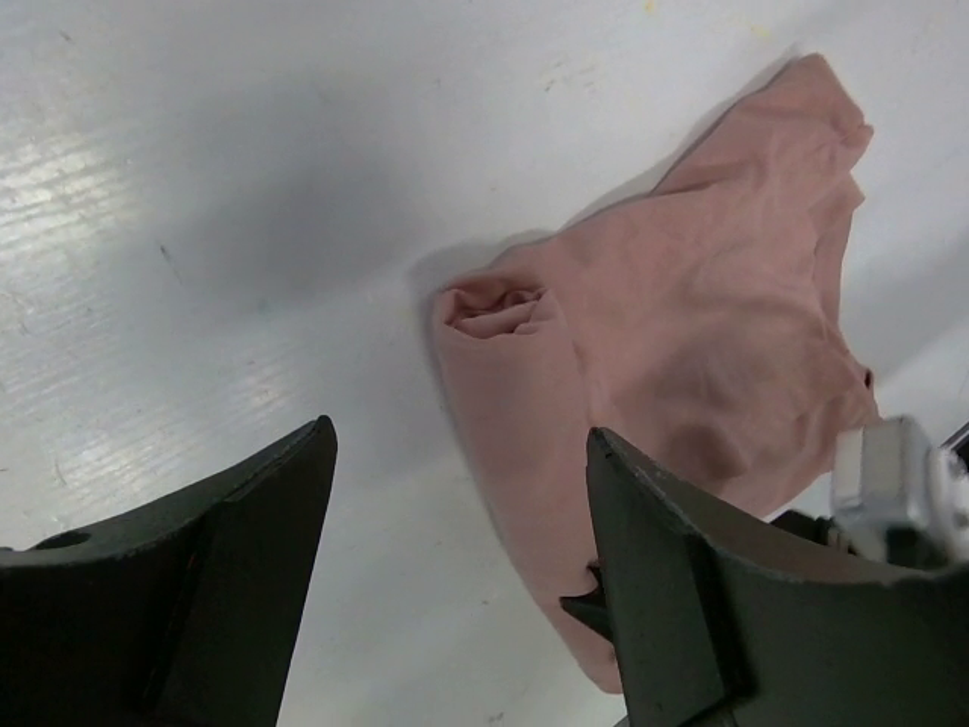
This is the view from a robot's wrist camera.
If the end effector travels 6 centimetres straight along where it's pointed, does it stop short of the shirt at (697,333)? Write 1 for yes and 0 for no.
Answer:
1
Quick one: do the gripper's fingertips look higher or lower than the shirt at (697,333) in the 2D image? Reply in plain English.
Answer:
In the 2D image, the gripper's fingertips appear lower than the shirt at (697,333).
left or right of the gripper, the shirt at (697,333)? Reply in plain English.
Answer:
Measured against the claw, the shirt at (697,333) lies right.
